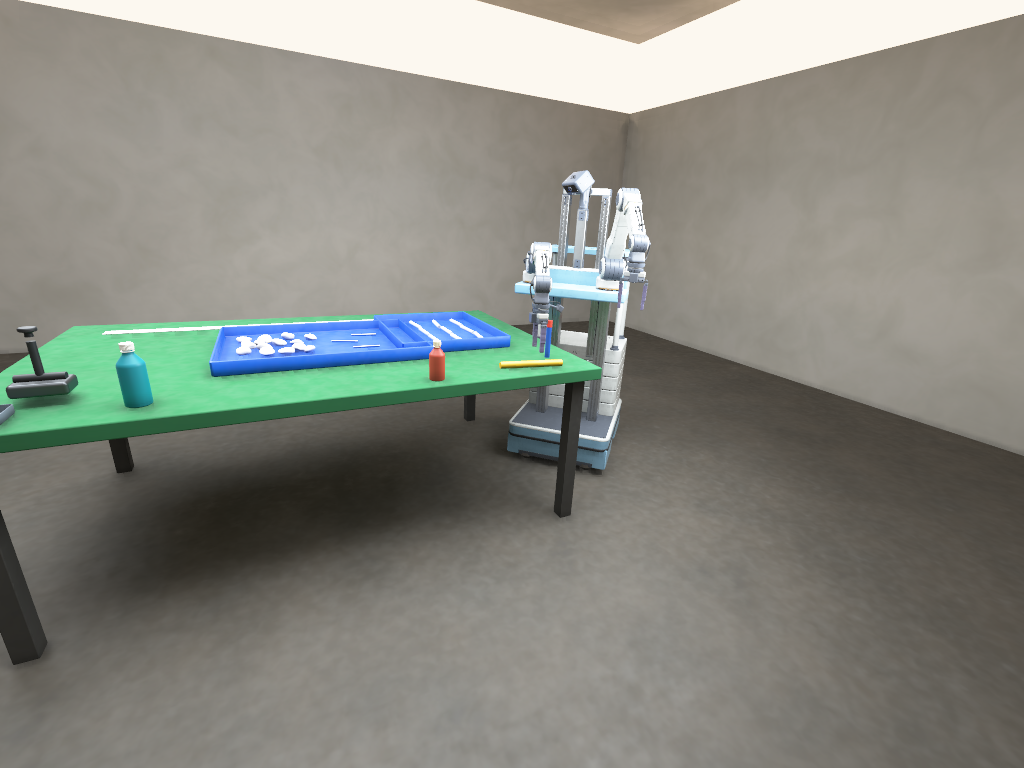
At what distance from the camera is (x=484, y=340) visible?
2.10m

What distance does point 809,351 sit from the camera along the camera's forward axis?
4199 mm

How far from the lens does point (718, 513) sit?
2.25 meters

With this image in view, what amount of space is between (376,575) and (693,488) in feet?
5.32

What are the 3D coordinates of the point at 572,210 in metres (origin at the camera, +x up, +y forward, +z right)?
(2.184, 5.939, 0.762)

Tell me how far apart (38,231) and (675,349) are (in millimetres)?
5922

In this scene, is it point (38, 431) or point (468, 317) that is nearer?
point (38, 431)

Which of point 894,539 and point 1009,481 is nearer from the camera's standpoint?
point 894,539

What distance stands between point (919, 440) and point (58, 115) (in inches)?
267.30

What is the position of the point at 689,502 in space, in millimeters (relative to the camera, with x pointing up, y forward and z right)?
(-585, 2330, 877)

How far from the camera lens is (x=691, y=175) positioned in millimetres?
5140

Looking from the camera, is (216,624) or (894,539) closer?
(216,624)

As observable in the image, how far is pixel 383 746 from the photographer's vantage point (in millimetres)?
1192

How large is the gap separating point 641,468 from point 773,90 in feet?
12.67

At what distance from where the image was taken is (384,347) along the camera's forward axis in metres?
2.02

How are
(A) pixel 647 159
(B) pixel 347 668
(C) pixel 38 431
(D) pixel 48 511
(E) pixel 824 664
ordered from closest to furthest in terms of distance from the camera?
1. (C) pixel 38 431
2. (B) pixel 347 668
3. (E) pixel 824 664
4. (D) pixel 48 511
5. (A) pixel 647 159

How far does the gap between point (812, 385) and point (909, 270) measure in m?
1.15

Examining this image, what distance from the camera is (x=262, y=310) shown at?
15.547ft

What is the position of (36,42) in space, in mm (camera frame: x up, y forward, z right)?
(2543, 3513, -3541)

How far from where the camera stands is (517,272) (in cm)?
586.8

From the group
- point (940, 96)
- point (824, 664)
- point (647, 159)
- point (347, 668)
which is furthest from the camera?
point (647, 159)

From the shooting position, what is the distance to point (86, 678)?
1.32 m

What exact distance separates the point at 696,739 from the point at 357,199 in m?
4.99
